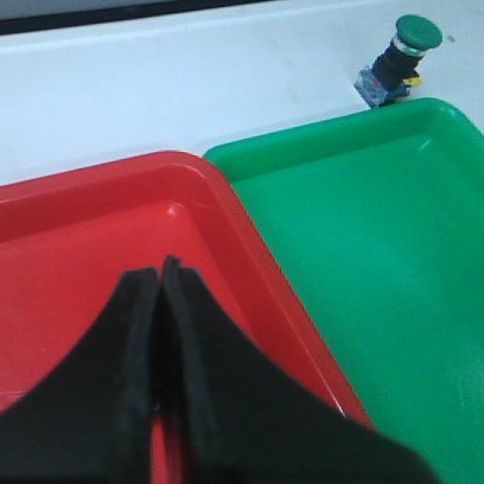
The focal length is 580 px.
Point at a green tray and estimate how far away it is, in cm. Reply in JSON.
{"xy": [392, 216], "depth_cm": 44.2}
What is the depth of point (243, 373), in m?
0.079
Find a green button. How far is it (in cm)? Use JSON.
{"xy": [419, 32], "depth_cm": 46.0}
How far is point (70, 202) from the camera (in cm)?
37.8
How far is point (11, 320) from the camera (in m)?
0.343
